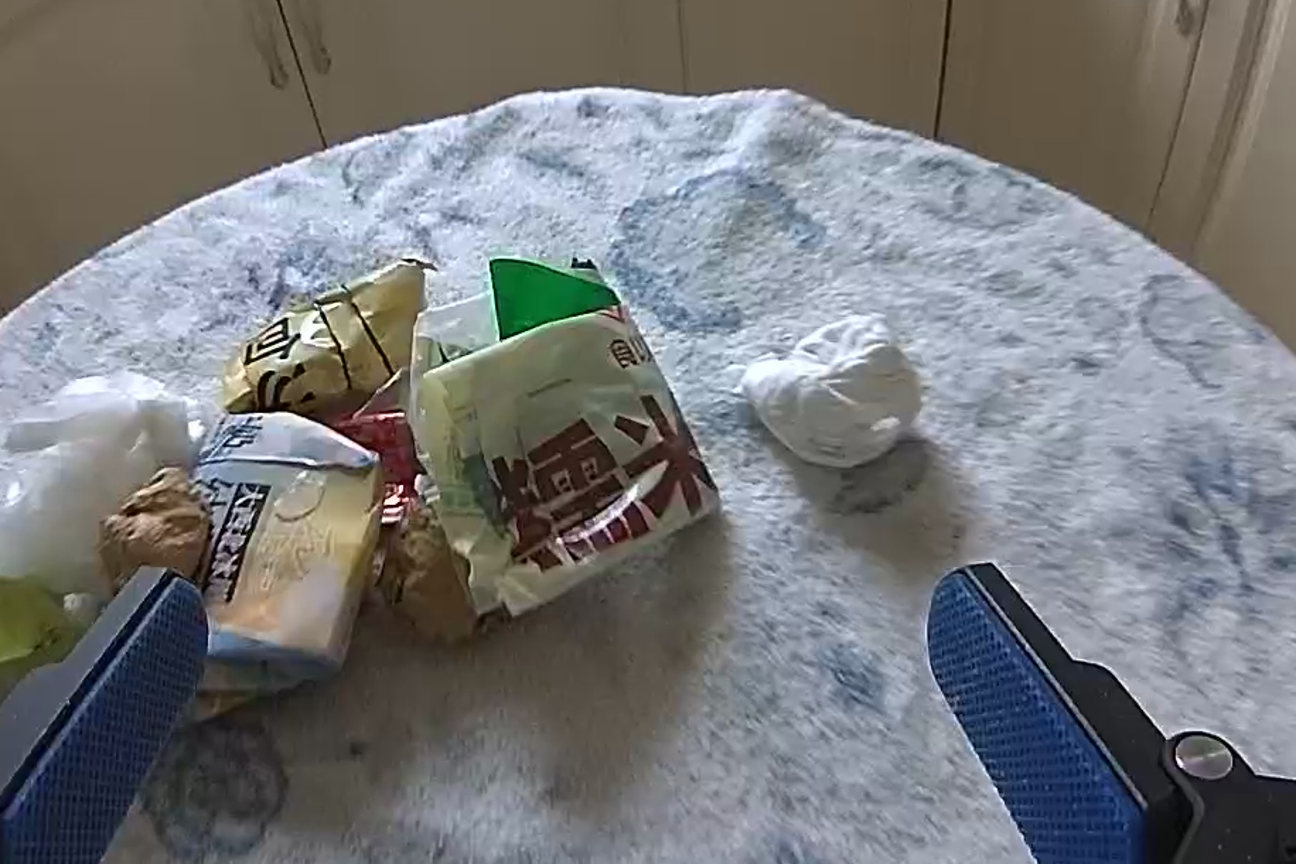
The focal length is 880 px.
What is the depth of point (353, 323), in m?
0.243
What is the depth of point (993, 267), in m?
0.252
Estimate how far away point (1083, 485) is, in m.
0.190
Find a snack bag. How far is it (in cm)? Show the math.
Position in the image: (560, 453)
Opposite edges: (511, 337), (603, 568)
Size in the image = √((603 − 511)² + (568 − 337)²) = 249 px
Physical size ≈ 5.3 cm
Distance from the camera = focal length × physical size / size in the image = 880 × 5.3 / 249 = 18.7 cm
